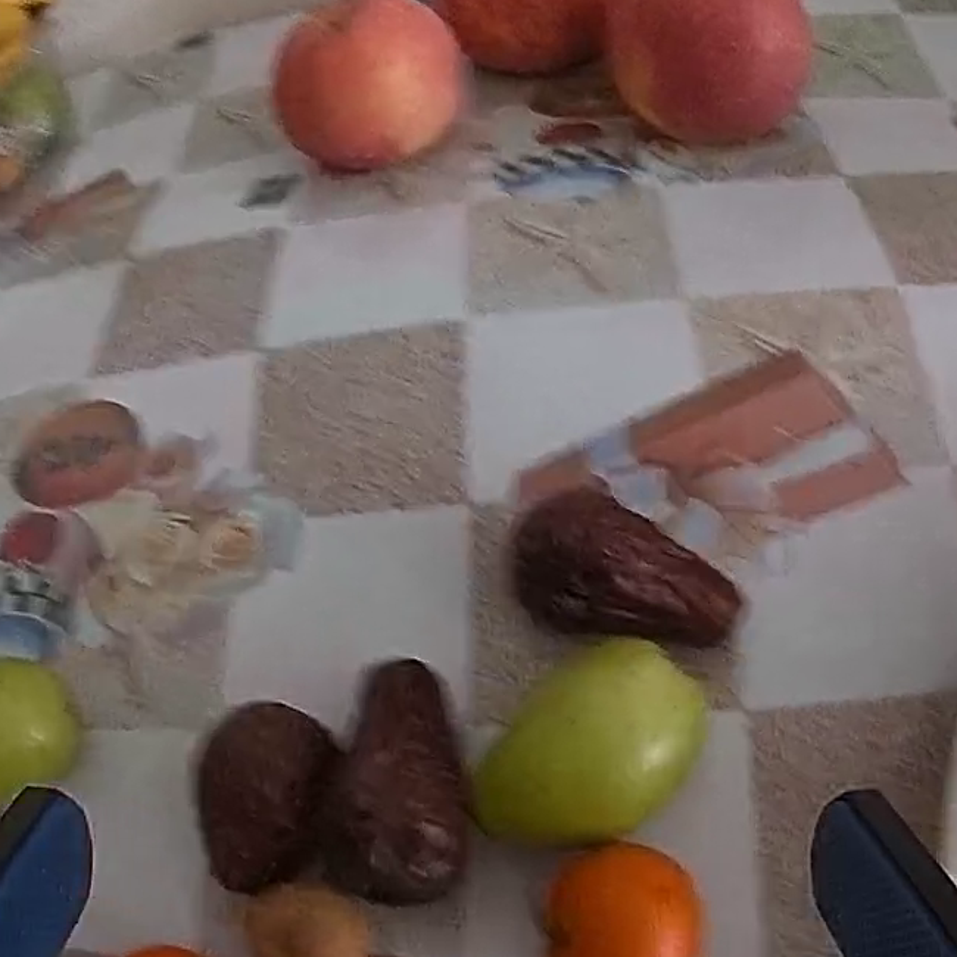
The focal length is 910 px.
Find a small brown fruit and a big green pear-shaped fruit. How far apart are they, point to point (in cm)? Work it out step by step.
Small brown fruit: pixel (592, 564), depth ≈ 20.0 cm
Big green pear-shaped fruit: pixel (599, 744), depth ≈ 17.6 cm
Offset in the image plane ≈ 3.5 cm
Depth offset = 20.0 − 17.6 = 2.4 cm
Total distance = √(offset in the image plane² + depth offset²) = √(3.5² + 2.4²) = 4.2 cm
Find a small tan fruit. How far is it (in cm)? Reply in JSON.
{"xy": [305, 937], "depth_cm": 17.8}
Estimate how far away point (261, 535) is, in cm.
25.5
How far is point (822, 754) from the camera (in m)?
0.195
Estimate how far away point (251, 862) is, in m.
0.190
